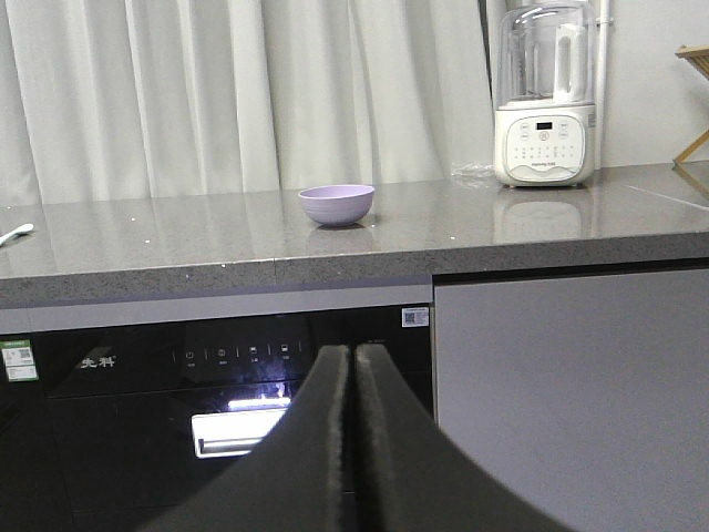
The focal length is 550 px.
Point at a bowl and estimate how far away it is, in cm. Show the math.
Position in the image: (334, 205)
Endpoints: (301, 205), (371, 205)
Size in the image = 371 - 301 = 70 px
Physical size ≈ 11.7 cm
Depth = focal length * physical size / size in the image = 550 * 11.7 / 70 = 91.9 cm
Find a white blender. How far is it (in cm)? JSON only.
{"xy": [545, 113], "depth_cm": 110.4}
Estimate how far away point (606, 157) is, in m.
1.392
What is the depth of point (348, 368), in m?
0.105
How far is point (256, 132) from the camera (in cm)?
135.2
